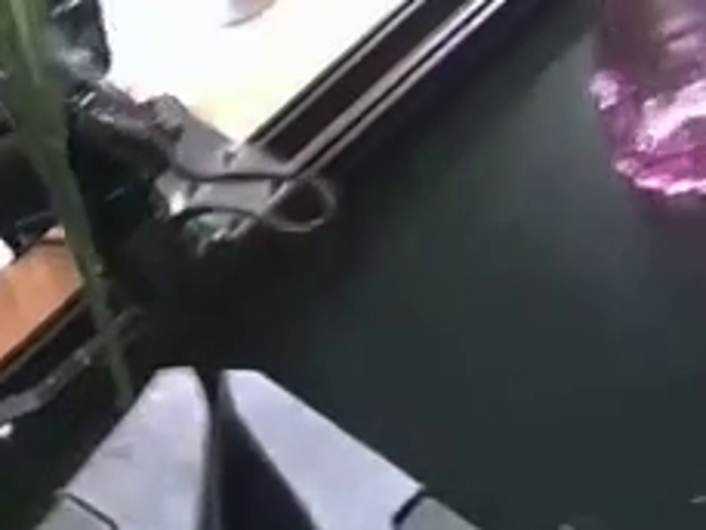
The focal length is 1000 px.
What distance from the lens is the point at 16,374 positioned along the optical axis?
554 mm

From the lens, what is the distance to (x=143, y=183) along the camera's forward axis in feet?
1.677

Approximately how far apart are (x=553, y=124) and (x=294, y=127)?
0.148 metres

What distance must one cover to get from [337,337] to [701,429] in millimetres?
167

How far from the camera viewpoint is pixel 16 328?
59.9 centimetres

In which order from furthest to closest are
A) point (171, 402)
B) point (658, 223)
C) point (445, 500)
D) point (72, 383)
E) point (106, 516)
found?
point (72, 383), point (658, 223), point (445, 500), point (171, 402), point (106, 516)

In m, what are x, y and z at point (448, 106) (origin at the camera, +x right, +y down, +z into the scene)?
(0.049, -0.087, 0.571)

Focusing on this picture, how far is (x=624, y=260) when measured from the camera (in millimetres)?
450

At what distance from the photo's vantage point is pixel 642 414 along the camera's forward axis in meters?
0.397

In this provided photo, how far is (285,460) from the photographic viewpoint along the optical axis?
82 millimetres

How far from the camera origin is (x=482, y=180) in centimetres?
51.9

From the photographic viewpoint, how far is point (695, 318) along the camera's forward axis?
0.416 m

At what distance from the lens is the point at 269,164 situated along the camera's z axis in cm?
56.7

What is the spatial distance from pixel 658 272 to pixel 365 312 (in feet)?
0.424

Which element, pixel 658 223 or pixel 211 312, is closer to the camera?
pixel 658 223

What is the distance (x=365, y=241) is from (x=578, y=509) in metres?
0.190

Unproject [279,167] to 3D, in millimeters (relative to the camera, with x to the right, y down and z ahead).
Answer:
(-43, -54, 561)

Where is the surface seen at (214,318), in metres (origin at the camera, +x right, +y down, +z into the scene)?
(-0.076, 0.029, 0.539)

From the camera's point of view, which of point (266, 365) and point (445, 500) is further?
point (266, 365)

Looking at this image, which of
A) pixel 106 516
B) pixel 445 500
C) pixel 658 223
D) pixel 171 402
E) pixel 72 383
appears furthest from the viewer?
pixel 72 383

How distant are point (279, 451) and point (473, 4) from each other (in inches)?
21.42

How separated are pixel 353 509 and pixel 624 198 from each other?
1.366 feet
